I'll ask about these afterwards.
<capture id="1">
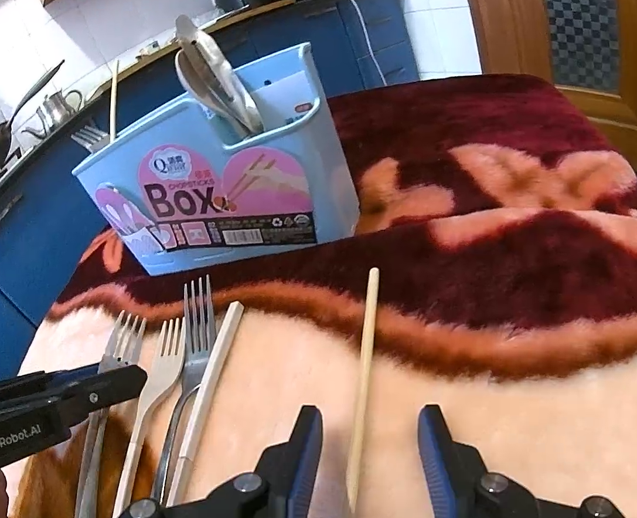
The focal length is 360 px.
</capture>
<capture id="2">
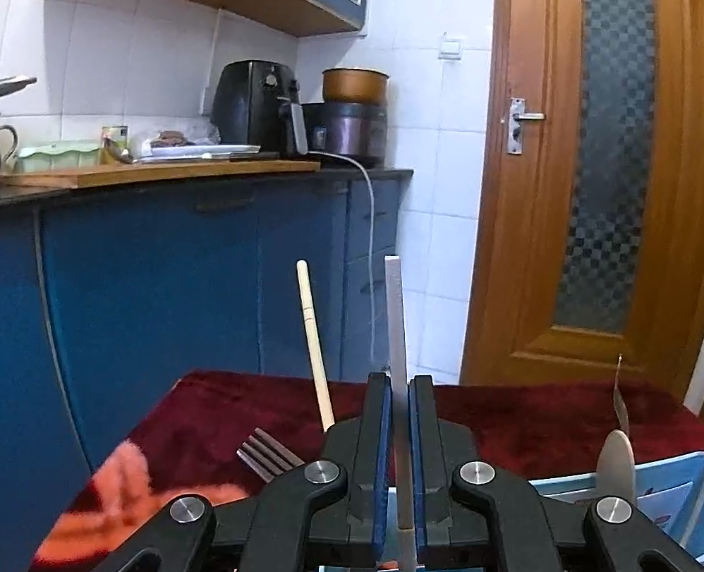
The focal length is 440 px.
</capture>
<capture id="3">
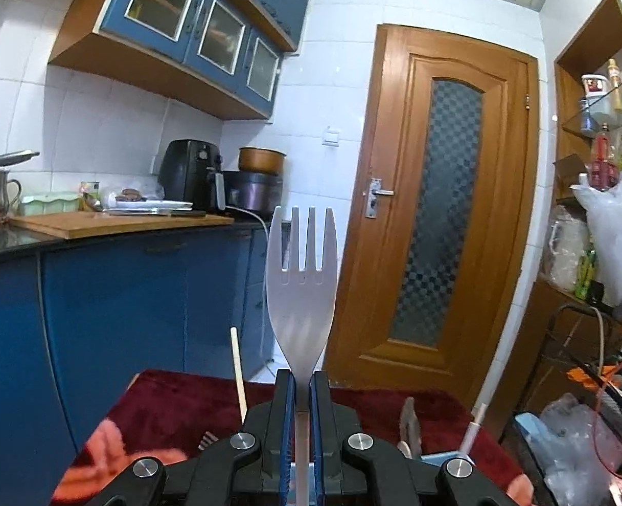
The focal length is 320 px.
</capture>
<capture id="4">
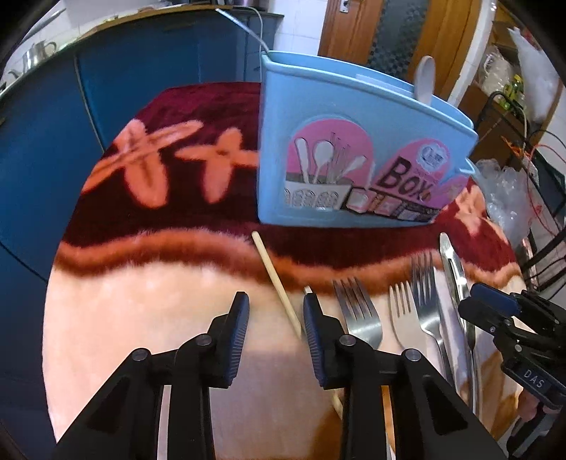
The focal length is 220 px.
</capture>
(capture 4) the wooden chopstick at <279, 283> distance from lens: 13.7 centimetres.
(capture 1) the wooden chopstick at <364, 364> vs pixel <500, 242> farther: Pixel <500, 242>.
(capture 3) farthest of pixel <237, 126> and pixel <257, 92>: Pixel <237, 126>.
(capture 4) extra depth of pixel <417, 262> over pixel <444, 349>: 3.9 centimetres.
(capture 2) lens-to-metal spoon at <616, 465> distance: 14.3 centimetres.
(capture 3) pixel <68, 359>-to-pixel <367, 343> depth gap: 97.0 centimetres.
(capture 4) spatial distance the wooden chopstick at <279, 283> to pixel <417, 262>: 12.0 centimetres.
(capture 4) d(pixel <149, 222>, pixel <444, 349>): 25.7 centimetres.
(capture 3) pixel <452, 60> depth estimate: 122.3 centimetres.
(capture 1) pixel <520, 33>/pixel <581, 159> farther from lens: Pixel <520, 33>.
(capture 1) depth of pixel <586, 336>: 11.1 centimetres.
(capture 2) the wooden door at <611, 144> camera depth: 112.1 centimetres.
